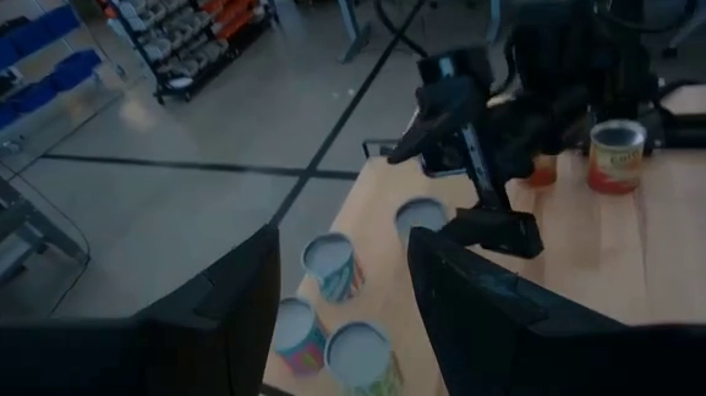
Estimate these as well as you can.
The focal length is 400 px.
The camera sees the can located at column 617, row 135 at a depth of 609 mm.
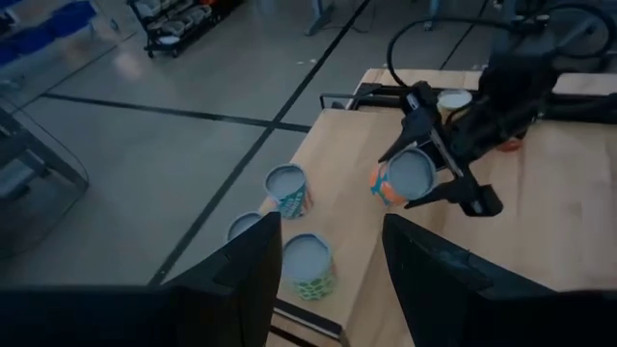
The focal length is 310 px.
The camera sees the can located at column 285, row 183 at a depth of 464 mm.
